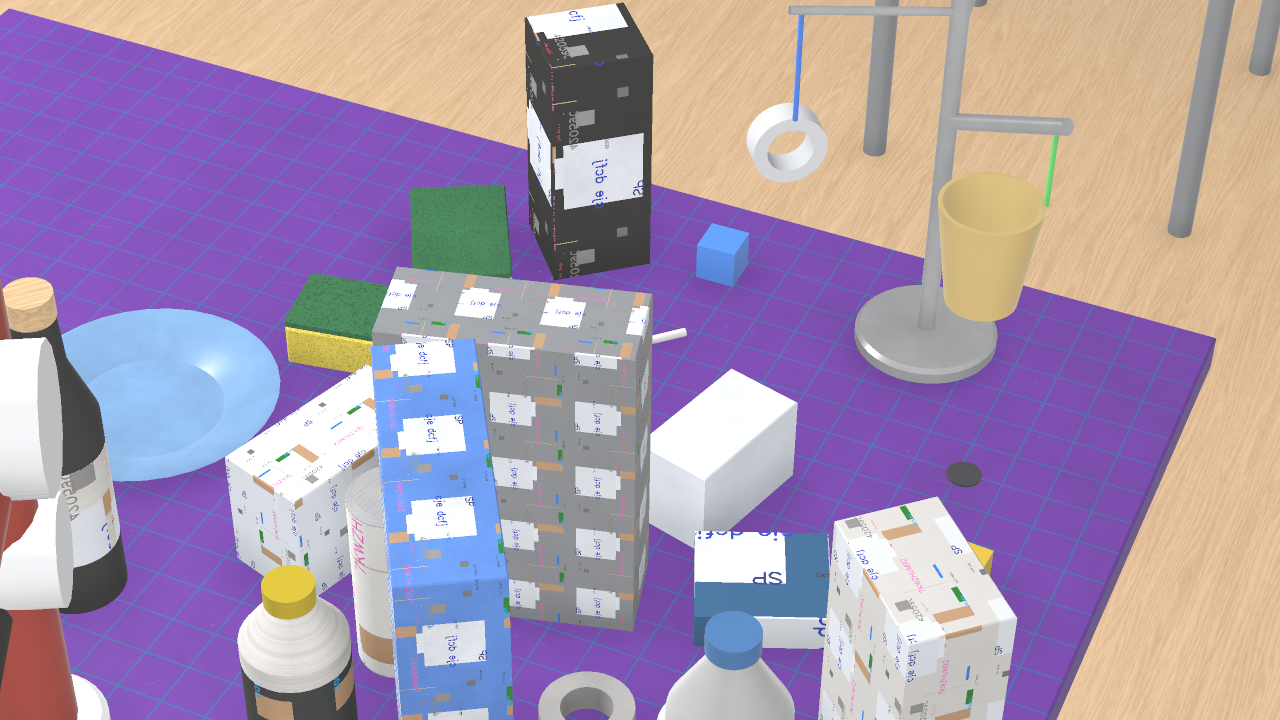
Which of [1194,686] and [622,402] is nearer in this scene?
[622,402]

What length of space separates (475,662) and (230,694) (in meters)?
0.328

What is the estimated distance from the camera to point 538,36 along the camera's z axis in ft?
5.732

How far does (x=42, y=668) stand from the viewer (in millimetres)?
1398

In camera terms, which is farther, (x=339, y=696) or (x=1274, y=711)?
(x=1274, y=711)

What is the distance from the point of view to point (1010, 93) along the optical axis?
10.323 feet

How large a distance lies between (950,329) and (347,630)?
54.7cm

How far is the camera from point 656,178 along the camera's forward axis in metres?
2.997

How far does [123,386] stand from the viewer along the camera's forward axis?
5.669ft

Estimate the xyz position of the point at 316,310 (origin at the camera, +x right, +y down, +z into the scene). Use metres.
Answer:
(-0.224, -0.034, 1.740)

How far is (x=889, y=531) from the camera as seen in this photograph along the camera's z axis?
1390 millimetres

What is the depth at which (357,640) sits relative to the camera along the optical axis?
1.550m

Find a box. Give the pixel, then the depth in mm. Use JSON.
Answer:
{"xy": [720, 457], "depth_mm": 1587}

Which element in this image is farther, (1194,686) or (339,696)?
(1194,686)

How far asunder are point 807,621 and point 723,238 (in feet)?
1.264

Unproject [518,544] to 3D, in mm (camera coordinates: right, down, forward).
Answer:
(-74, 112, 1525)

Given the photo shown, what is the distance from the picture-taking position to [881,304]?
5.876 ft

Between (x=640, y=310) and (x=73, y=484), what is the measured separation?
358mm
